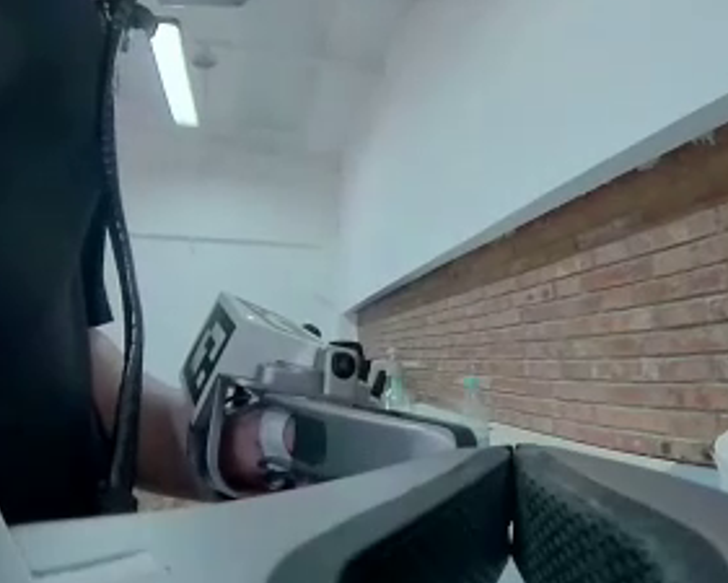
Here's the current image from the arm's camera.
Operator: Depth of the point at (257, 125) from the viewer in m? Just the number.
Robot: 3.59
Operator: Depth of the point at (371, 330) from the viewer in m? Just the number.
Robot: 3.35
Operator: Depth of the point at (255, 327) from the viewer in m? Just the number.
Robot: 0.25
